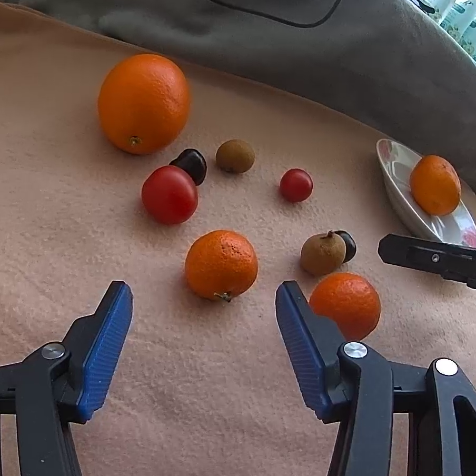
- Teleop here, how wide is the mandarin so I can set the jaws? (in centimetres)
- In reality, the mandarin is 3.6 cm wide.
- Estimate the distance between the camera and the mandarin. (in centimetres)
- From the lens, the mandarin is about 14.8 cm away.
